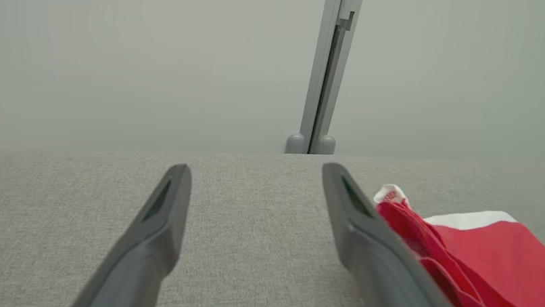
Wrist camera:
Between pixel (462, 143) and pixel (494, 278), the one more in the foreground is pixel (494, 278).
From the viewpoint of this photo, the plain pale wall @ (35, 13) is 53.6cm away.
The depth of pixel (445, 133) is 80.8cm.
